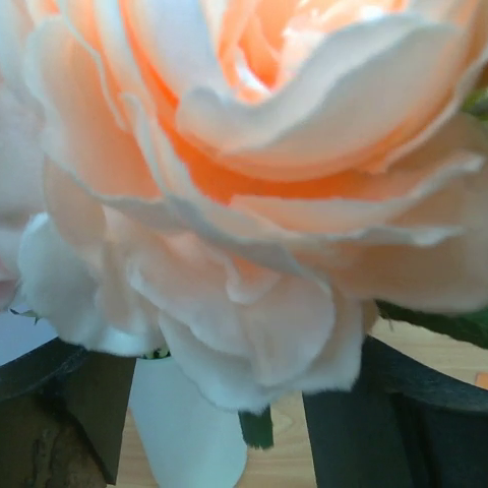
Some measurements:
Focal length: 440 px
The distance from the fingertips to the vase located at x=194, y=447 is two hundred sixty-three millimetres.
